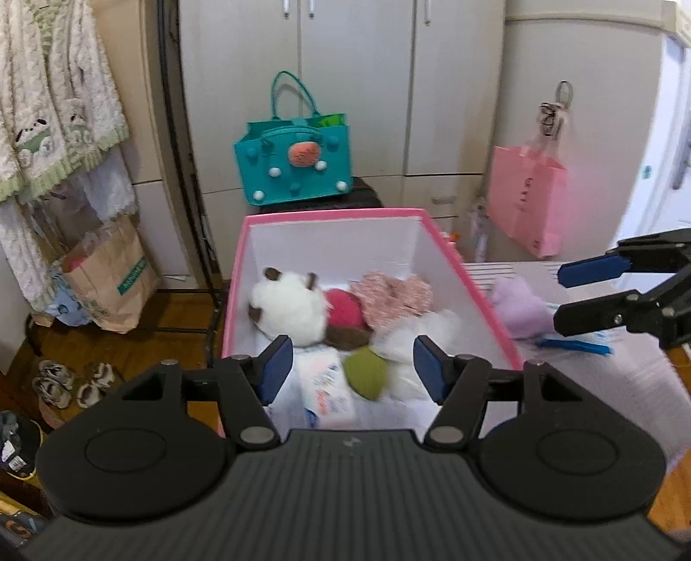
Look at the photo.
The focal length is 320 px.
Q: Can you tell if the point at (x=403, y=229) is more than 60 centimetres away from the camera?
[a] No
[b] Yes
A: a
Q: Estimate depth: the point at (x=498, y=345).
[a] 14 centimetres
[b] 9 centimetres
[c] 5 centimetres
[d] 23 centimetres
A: d
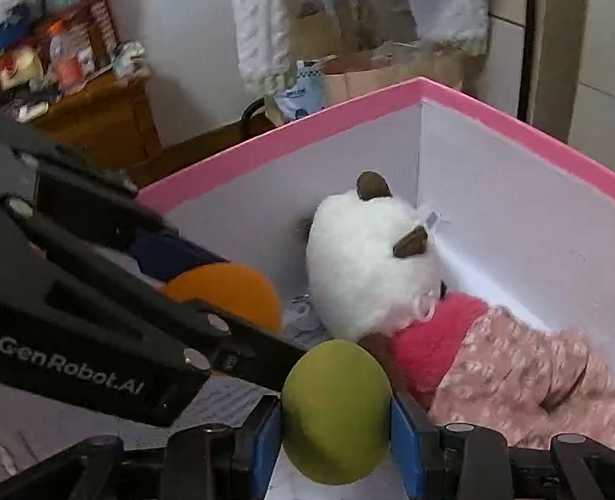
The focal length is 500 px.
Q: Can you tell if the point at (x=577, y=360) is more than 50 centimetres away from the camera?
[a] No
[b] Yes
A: a
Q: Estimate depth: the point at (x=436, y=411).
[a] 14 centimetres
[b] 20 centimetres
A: b
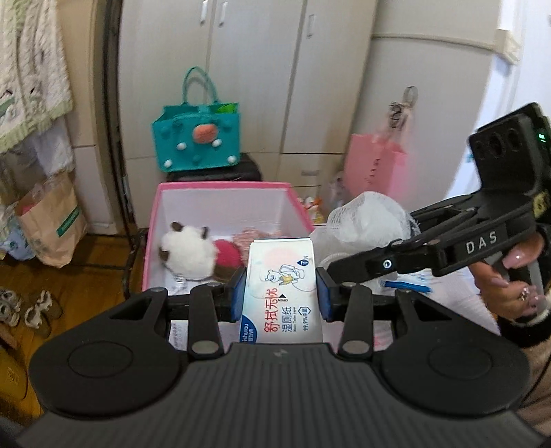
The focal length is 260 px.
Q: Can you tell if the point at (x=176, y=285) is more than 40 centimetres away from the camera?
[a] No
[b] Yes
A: a
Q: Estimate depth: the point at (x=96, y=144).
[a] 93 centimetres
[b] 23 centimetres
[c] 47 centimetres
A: a
